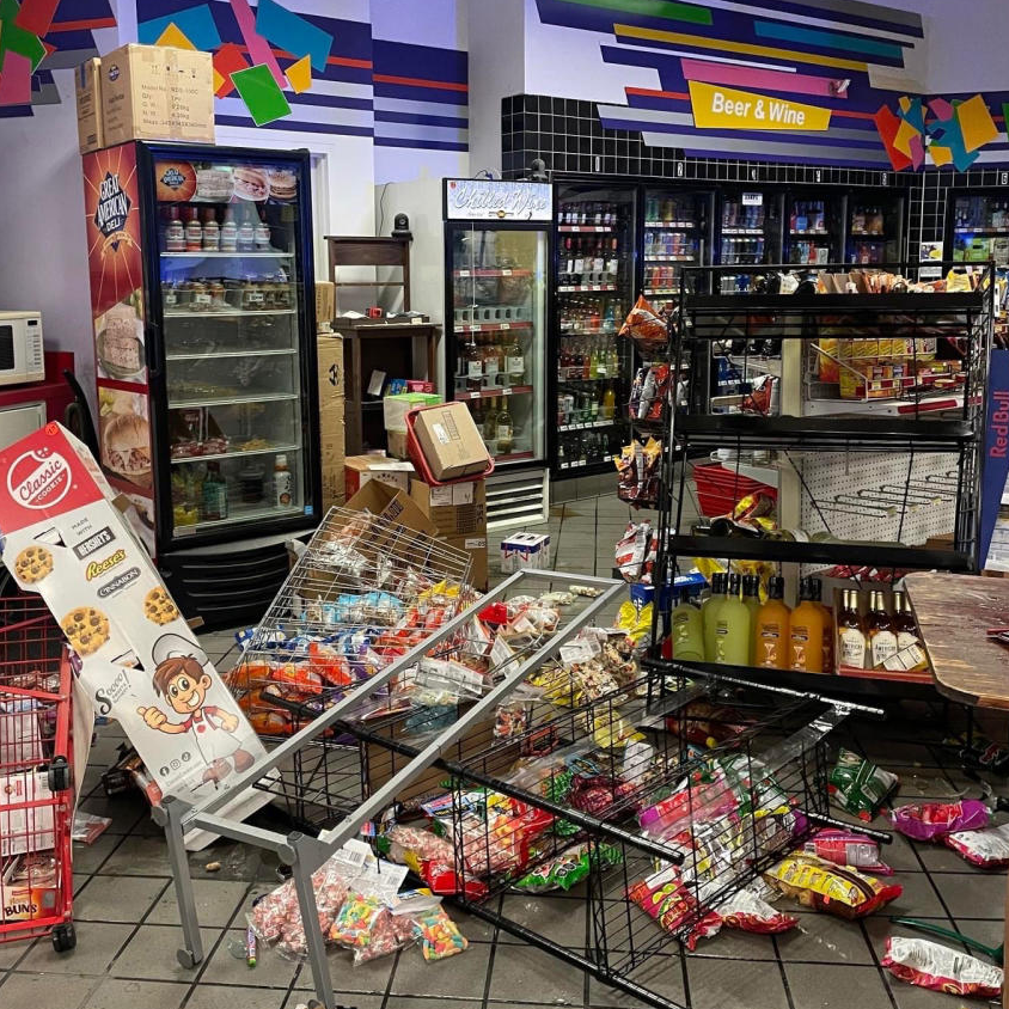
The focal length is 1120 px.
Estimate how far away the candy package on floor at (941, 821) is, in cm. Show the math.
Edges: (891, 823), (990, 820)
Real span ≈ 29.3 cm
Span in pixels = √((990 − 891)² + (823 − 820)²) = 99 px
Depth = focal length × real span ÷ span in pixels = 1120 × 29.3 ÷ 99 = 331.5 cm
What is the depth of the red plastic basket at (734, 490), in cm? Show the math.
Edges: (695, 490), (777, 490)
Real span ≈ 34.2 cm
Span in pixels = 777 − 695 = 82 px
Depth = focal length × real span ÷ span in pixels = 1120 × 34.2 ÷ 82 = 467.1 cm
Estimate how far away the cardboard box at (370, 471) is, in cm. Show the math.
Edges: (344, 478), (414, 470)
Real span ≈ 36.9 cm
Span in pixels = √((414 − 344)² + (478 − 470)²) = 70 px
Depth = focal length × real span ÷ span in pixels = 1120 × 36.9 ÷ 70 = 590.4 cm
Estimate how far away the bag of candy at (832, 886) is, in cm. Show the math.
Edges: (770, 869), (885, 906)
Real span ≈ 32.1 cm
Span in pixels = √((885 − 770)² + (906 − 869)²) = 121 px
Depth = focal length × real span ÷ span in pixels = 1120 × 32.1 ÷ 121 = 297.1 cm
